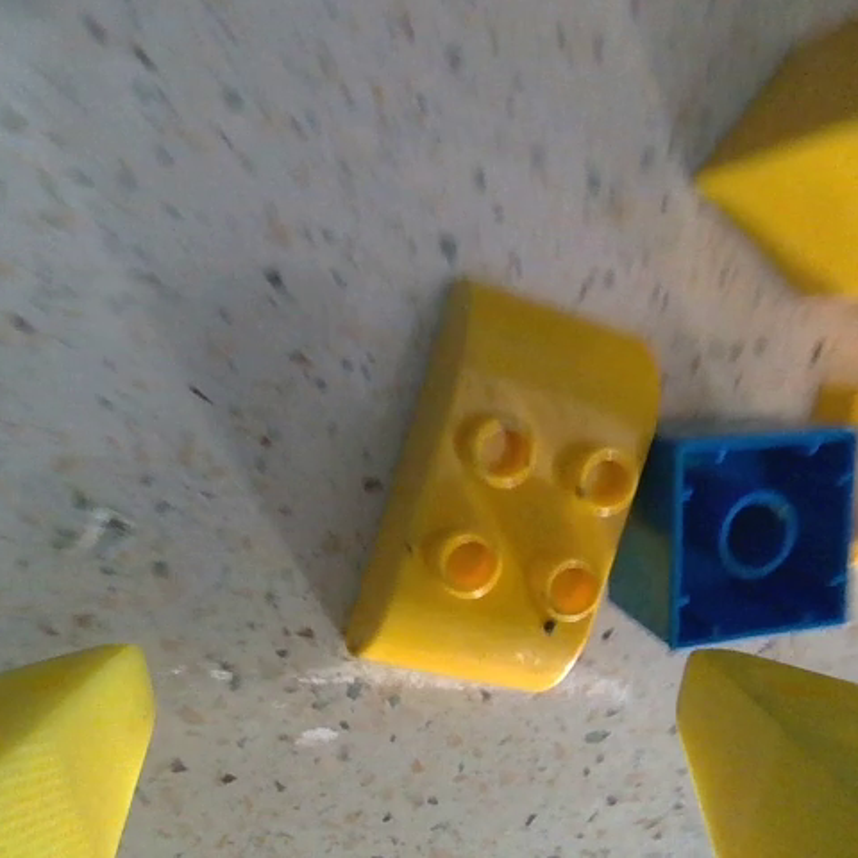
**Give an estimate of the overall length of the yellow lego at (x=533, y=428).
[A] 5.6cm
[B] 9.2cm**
[A] 5.6cm

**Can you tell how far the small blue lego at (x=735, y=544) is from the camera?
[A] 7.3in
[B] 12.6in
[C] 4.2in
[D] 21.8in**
[C] 4.2in

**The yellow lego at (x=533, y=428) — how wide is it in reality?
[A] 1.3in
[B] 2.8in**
[A] 1.3in

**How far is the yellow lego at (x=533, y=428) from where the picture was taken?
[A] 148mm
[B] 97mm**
[B] 97mm

